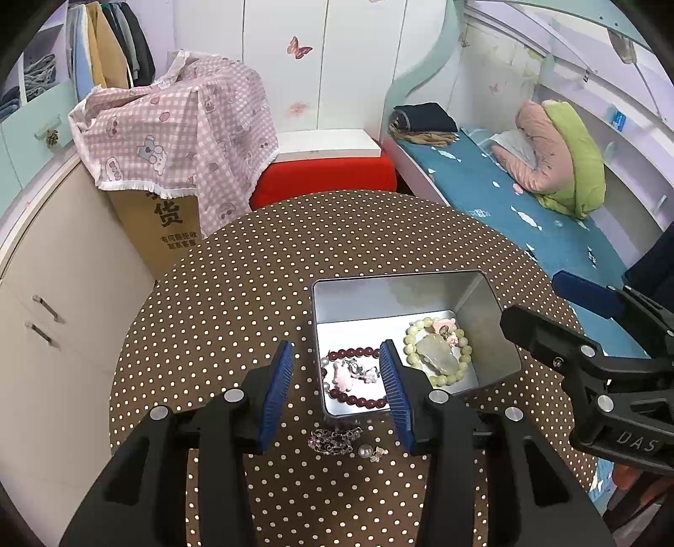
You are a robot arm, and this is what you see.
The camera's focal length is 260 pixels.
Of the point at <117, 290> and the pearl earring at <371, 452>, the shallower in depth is the pearl earring at <371, 452>.
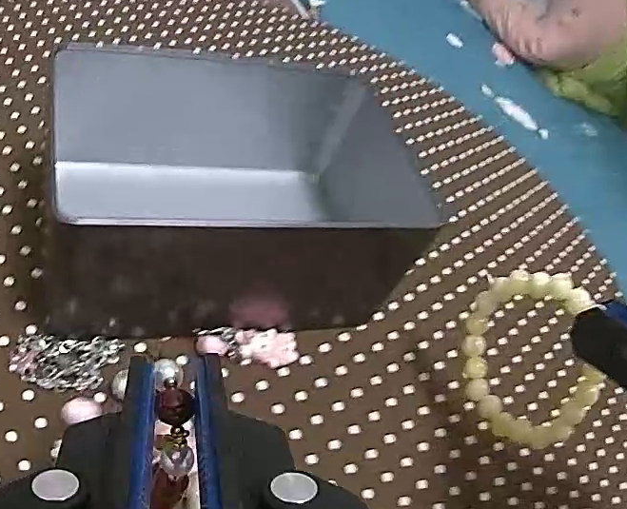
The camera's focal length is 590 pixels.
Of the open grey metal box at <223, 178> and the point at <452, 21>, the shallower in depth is the open grey metal box at <223, 178>.
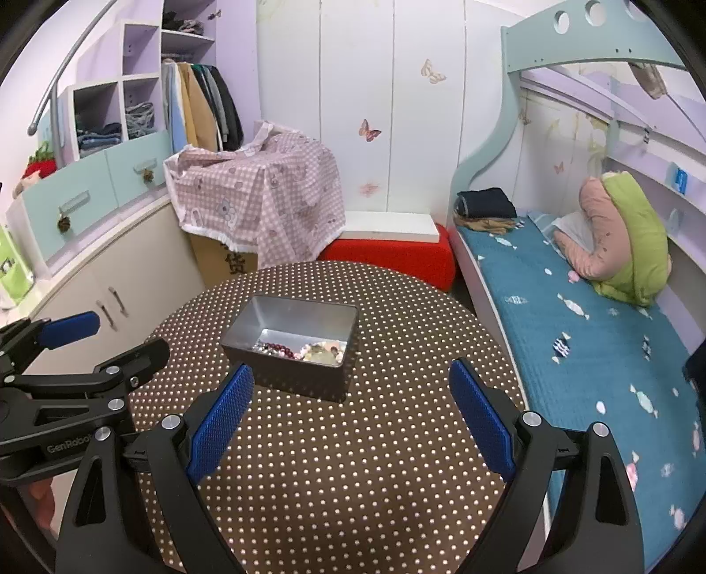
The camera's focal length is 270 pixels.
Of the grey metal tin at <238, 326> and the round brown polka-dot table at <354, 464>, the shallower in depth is the round brown polka-dot table.
